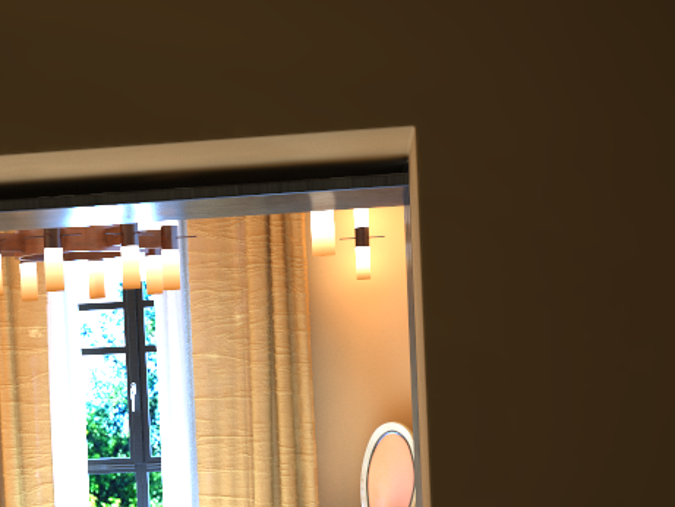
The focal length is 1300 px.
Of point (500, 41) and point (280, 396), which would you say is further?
point (280, 396)

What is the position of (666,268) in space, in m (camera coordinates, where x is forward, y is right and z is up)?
(3.49, 0.84, -0.05)

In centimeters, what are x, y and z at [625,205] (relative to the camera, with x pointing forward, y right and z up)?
(350, 73, 12)

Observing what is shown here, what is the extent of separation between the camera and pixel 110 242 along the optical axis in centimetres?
621

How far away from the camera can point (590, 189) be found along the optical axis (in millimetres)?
3505

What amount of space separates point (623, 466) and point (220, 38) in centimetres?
155

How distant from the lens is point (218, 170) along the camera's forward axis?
412 centimetres

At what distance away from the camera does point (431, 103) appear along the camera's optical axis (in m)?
3.53

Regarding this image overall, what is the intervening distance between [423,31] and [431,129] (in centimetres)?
26

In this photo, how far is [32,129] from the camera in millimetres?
3551

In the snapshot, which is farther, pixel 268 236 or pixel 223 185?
pixel 268 236

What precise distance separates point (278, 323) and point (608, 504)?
4.76 m

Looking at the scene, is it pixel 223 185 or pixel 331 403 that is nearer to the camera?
pixel 223 185

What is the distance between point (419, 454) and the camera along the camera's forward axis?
405 cm

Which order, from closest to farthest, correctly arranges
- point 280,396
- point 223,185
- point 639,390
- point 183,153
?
point 639,390, point 183,153, point 223,185, point 280,396

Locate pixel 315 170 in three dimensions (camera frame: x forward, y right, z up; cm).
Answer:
(427, -7, 26)

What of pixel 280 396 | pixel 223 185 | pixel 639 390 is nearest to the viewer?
pixel 639 390

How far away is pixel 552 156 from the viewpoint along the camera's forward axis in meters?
3.51

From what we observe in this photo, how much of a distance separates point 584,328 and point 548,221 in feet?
0.96

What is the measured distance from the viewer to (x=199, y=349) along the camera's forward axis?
8151 mm

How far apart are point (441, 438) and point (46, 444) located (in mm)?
5188

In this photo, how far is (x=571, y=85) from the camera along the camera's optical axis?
3525mm

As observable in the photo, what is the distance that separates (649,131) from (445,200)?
537 mm
